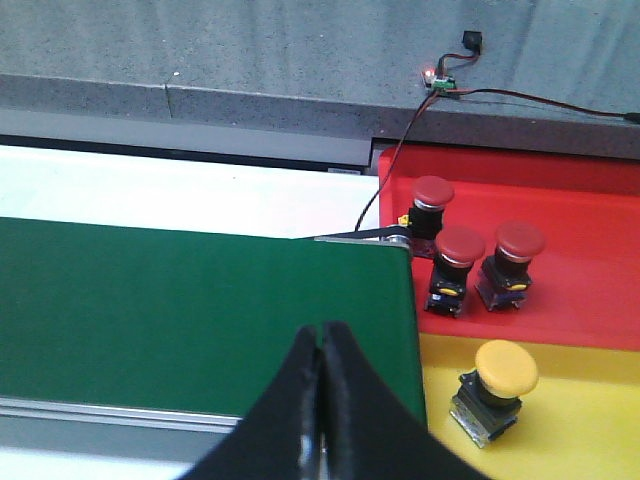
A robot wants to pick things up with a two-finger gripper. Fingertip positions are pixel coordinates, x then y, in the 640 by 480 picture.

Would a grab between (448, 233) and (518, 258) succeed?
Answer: No

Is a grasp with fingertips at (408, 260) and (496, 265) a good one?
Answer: No

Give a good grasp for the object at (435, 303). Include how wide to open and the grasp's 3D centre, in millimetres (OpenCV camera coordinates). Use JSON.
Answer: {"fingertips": [[416, 257], [490, 280]], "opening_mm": 61, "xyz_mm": [111, 33, 403]}

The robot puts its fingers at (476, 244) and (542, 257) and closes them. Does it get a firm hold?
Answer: Yes

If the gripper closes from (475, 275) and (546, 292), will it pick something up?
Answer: No

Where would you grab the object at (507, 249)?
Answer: [[484, 233], [538, 293]]

